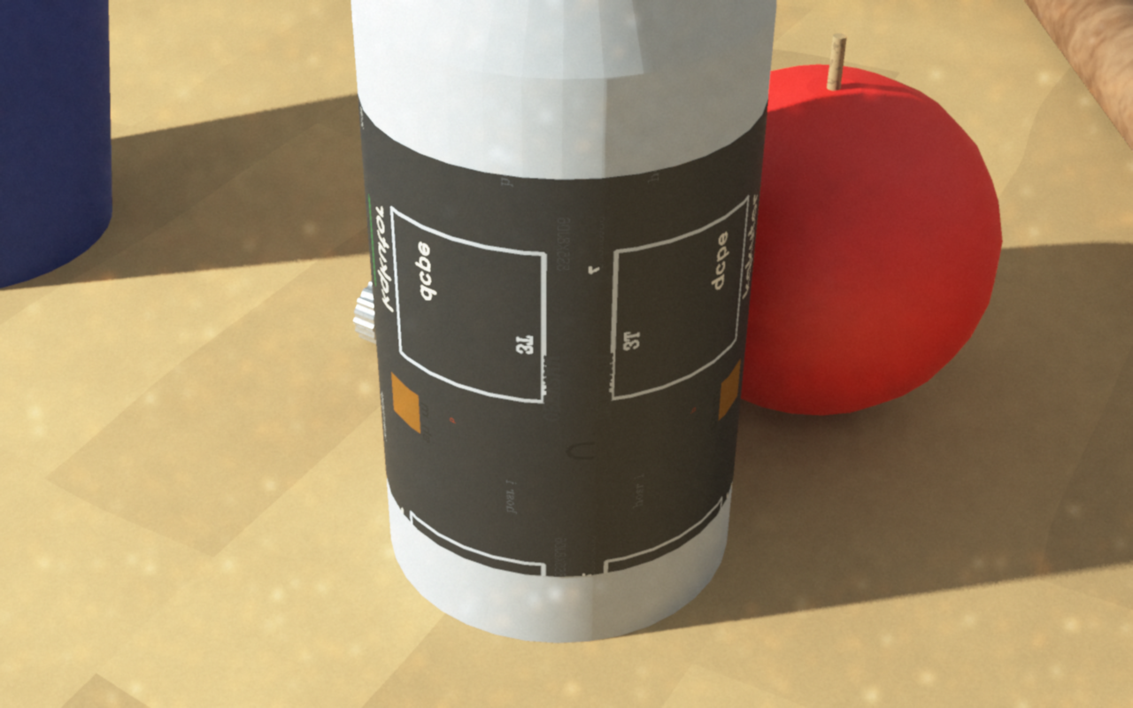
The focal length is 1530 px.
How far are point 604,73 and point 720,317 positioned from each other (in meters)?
0.050

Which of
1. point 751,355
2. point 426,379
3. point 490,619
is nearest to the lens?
point 426,379

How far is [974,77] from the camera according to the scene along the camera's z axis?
1.439 feet

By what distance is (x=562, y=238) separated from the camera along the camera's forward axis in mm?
210

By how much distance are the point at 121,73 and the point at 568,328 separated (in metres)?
0.262

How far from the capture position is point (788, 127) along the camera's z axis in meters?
0.273

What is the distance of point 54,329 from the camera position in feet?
1.081

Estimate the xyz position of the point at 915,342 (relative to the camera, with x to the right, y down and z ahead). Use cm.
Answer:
(6.3, -0.2, 27.6)

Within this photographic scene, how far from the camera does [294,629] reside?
257 mm

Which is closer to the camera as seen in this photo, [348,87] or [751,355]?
[751,355]

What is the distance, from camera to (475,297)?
21.9cm

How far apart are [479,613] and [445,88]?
9.5 centimetres

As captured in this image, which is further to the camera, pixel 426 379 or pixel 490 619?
pixel 490 619

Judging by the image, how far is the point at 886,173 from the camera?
0.268 metres

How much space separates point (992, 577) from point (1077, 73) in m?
0.204

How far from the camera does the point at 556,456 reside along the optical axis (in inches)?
9.14

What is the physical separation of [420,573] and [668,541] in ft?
0.143

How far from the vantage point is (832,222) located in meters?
0.266

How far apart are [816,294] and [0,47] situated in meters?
0.170

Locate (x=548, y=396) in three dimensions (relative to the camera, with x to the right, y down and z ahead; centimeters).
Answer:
(-0.3, 0.6, 22.6)

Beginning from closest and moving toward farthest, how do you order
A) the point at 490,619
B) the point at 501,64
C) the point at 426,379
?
the point at 501,64
the point at 426,379
the point at 490,619

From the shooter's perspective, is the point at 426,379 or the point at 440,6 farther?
the point at 426,379

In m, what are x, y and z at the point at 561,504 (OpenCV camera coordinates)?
(-0.001, 0.023, 0.238)
